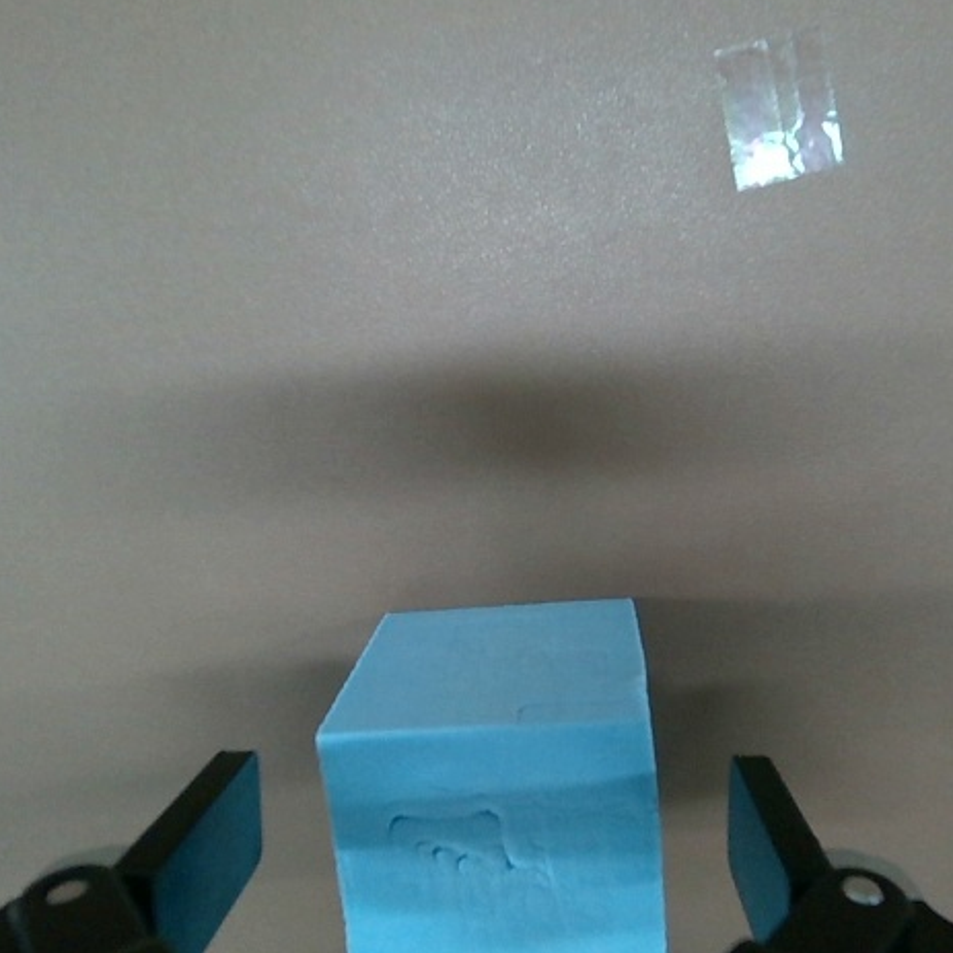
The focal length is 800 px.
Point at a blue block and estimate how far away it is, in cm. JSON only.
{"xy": [484, 737], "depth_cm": 13.9}
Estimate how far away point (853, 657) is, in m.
0.198
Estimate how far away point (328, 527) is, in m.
0.194
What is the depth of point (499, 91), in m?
0.170
